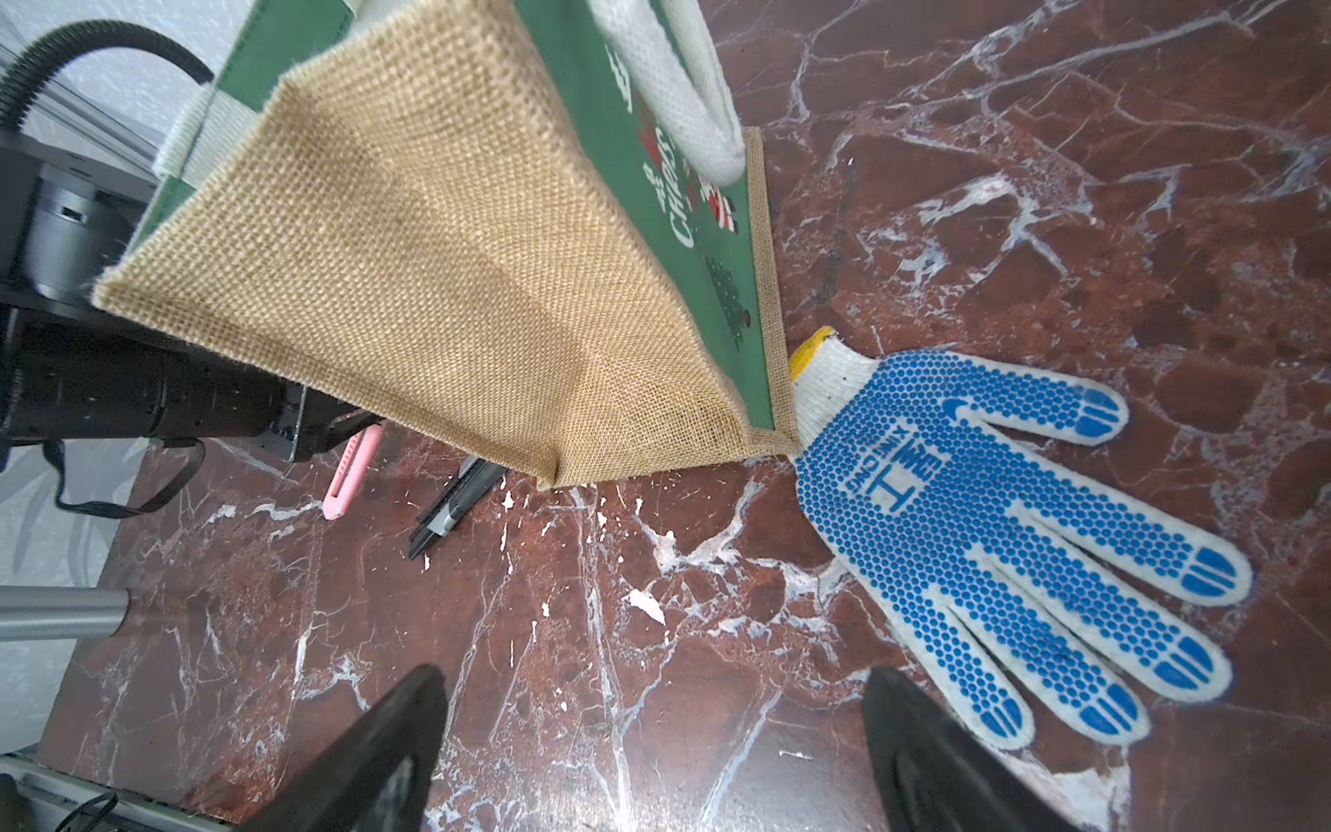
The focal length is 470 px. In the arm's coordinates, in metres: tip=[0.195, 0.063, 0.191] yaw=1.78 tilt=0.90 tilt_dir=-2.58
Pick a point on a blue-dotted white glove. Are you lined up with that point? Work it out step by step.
Blue-dotted white glove: at (963, 527)
Going straight down, the gripper lands at: (786, 640)
Gap right in the image ~ 0.093 m
Gap up in the image ~ 0.052 m
Image right, in the arm's axes = (cos(yaw), sin(yaw)) = (cos(1.78), sin(1.78)) = (-0.208, 0.978)
Image up, in the arm's axes = (-sin(yaw), cos(yaw)) = (-0.978, -0.208)
Move = gap right * image right + gap up * image up = 0.093 * (-0.208, 0.978) + 0.052 * (-0.978, -0.208) = (-0.070, 0.080) m
Target = tip + move = (0.195, 0.063) + (-0.070, 0.080) = (0.125, 0.143) m
Distance to move = sqrt((-0.070)**2 + 0.080**2) = 0.106 m
Lined up (within 0.02 m)? 0.106 >= 0.02, so no
